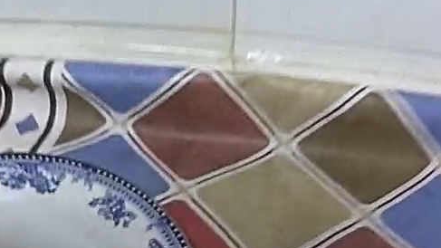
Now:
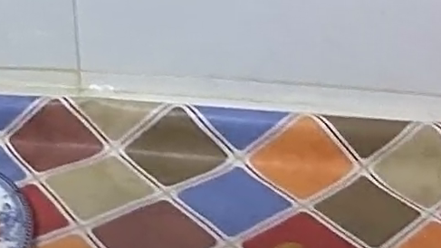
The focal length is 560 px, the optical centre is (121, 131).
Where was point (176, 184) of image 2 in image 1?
[376, 201]
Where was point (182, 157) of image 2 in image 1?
[372, 159]
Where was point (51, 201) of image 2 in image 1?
[214, 231]
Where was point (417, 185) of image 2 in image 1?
out of view
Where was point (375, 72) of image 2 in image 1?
out of view
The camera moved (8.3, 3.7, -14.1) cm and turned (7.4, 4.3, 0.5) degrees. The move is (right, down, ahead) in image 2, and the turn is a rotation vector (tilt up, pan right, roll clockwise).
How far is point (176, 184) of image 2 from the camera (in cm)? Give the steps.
Match in image 1: (376, 201)
Lens distortion: too large to triangulate
Depth by eye ≈ 44.8 cm
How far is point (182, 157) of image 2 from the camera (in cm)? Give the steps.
Match in image 1: (372, 159)
Lens distortion: too large to triangulate
Depth by eye ≈ 47.3 cm
